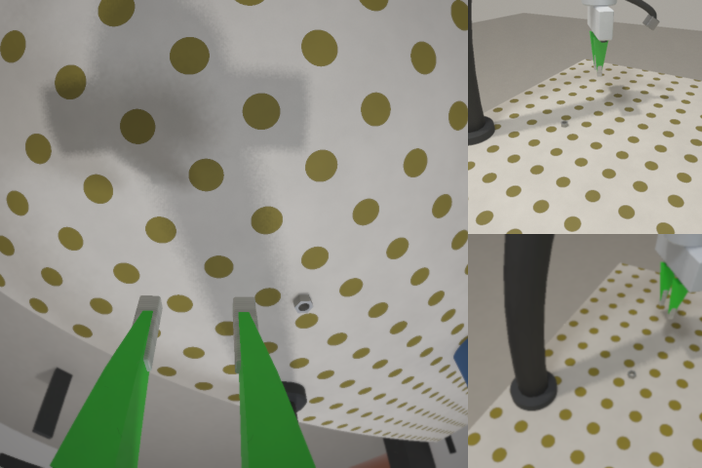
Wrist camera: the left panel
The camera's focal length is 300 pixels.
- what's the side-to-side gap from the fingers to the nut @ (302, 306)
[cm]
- 9 cm to the right.
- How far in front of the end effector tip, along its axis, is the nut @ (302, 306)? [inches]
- 3 in.
